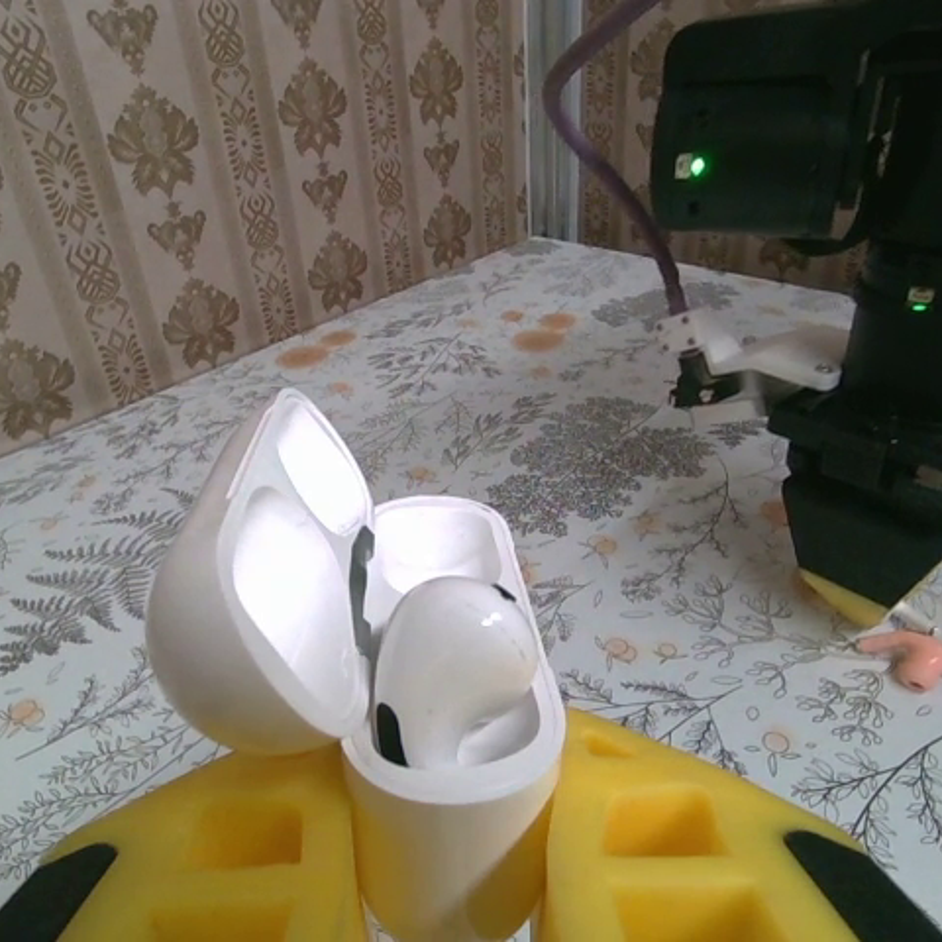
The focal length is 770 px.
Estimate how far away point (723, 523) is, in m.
0.382
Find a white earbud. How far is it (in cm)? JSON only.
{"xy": [456, 662], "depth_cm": 6.8}
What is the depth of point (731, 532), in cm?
37.6
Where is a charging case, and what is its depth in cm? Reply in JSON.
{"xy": [285, 570], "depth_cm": 7.2}
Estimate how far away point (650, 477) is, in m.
0.420
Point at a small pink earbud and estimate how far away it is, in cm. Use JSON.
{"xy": [923, 658], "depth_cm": 28.5}
